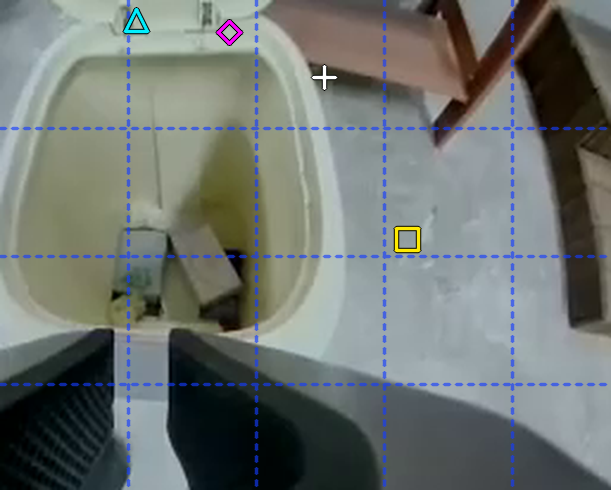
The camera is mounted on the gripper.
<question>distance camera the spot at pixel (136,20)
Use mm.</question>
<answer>219 millimetres.</answer>
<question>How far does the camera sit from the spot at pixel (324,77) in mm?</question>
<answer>765 millimetres.</answer>
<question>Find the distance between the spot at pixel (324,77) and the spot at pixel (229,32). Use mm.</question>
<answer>565 millimetres.</answer>
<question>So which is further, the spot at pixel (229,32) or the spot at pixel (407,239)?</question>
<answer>The spot at pixel (407,239).</answer>
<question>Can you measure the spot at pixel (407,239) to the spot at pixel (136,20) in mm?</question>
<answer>584 millimetres.</answer>
